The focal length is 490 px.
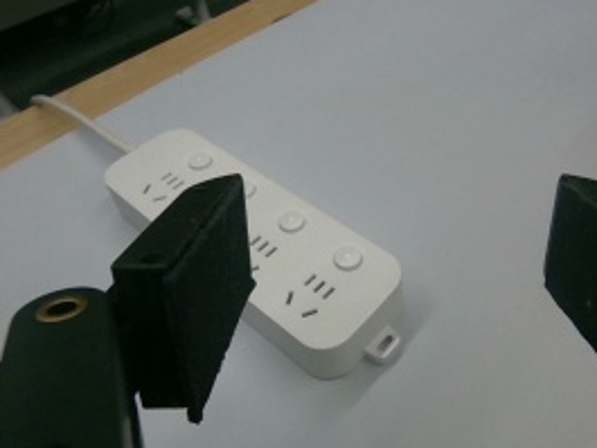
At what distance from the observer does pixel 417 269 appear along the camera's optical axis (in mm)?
283

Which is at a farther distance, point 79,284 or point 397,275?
point 79,284

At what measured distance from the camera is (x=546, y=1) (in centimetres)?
48.0

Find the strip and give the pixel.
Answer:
[260, 246]

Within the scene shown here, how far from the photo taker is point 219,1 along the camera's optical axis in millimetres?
2319

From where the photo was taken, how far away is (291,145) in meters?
0.377

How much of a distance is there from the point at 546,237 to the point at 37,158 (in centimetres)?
37.7

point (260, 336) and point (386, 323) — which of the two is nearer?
point (386, 323)

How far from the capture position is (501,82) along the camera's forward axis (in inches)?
15.64

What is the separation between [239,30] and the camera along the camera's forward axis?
0.552 m

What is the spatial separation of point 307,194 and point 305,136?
0.065 meters

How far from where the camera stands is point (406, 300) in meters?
0.270

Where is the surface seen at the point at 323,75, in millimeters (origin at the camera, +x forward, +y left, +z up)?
(438, -23, 133)

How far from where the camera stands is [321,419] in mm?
233

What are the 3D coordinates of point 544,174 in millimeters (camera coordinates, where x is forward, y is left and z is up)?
(319, -170, 35)

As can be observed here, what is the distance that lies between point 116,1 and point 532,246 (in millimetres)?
2544

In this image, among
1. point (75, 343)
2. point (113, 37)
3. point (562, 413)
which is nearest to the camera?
point (75, 343)

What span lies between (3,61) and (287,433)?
2.285m
